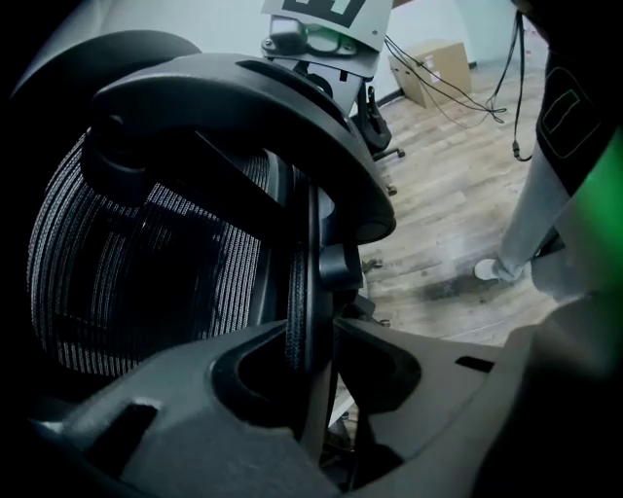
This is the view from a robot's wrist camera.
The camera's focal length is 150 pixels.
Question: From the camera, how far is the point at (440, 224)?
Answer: 28.8 in from the camera.

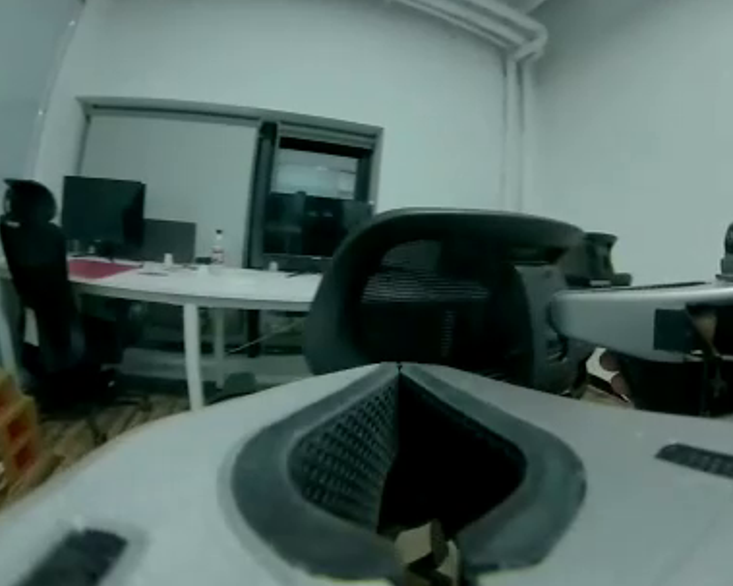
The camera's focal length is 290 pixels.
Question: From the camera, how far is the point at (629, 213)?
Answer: 52.7 in from the camera.

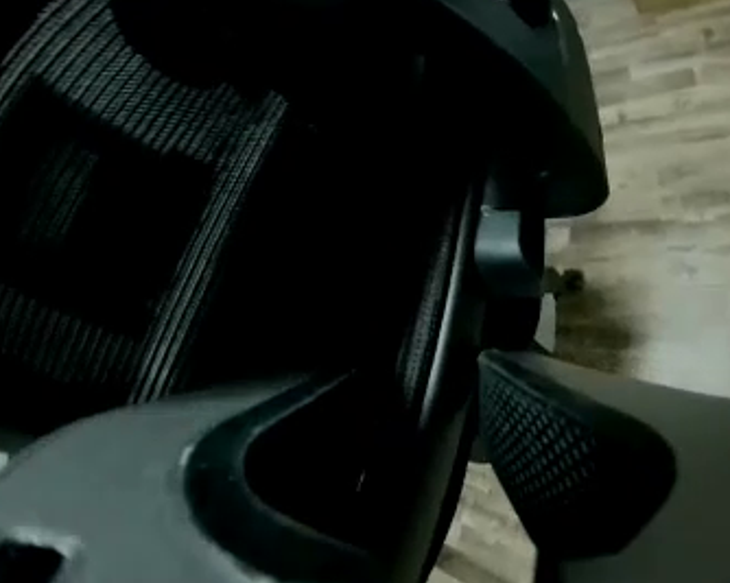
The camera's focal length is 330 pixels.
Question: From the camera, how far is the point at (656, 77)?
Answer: 29.1 in from the camera.

